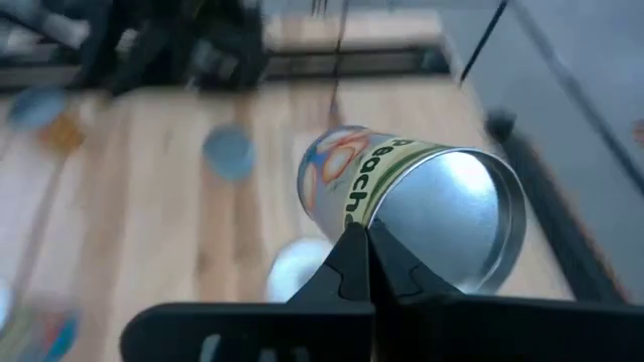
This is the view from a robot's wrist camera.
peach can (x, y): [403, 202]
